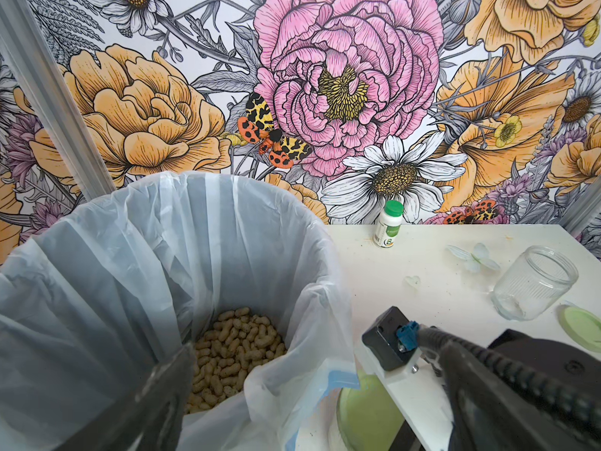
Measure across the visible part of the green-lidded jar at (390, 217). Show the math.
Real span ≈ 10.8 cm
Endpoints: (379, 245), (398, 201)
Apparent span = sqrt((398 - 379)^2 + (245 - 201)^2) = 48 px
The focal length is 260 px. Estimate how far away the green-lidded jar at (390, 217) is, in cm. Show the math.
Distance from the camera = focal length * real span / apparent span = 260 * 10.8 / 48 = 58.5 cm
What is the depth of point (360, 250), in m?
0.598
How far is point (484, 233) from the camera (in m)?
0.685
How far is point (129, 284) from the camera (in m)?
0.255
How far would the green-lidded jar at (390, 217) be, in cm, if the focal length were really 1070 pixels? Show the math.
Distance from the camera = focal length * real span / apparent span = 1070 * 10.8 / 48 = 240.8 cm
